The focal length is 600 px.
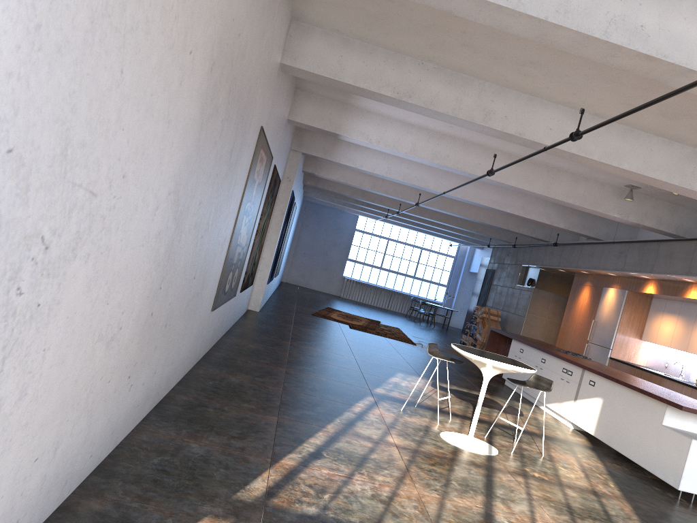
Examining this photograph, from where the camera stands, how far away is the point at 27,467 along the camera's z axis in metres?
2.34

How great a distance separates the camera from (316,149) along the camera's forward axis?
41.4 ft

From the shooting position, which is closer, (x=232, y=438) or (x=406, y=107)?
(x=232, y=438)

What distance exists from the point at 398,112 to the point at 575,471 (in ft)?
19.1

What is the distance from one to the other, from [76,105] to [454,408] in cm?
682

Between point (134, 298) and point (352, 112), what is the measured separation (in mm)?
7162

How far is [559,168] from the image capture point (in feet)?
33.4

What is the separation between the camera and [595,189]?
1031cm

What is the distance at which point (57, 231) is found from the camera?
2026 mm

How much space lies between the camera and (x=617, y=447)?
7548mm

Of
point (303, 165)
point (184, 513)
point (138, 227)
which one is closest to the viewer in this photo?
point (138, 227)

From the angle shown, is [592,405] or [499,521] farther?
[592,405]

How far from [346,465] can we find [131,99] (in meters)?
3.17

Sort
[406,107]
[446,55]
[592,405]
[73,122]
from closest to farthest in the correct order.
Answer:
[73,122] < [446,55] < [406,107] < [592,405]

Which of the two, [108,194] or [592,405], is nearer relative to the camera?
[108,194]

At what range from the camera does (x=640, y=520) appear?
5.24m

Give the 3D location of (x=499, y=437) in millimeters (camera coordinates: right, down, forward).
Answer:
(1461, 1888, 6991)

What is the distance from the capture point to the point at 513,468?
579 centimetres

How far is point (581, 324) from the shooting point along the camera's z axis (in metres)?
13.8

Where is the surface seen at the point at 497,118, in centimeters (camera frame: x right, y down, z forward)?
(146, -183, 710)

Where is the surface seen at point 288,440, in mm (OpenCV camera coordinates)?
(-685, 1322, 4814)

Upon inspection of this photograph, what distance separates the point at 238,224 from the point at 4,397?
5.07 m

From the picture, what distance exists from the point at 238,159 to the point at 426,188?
7772 millimetres
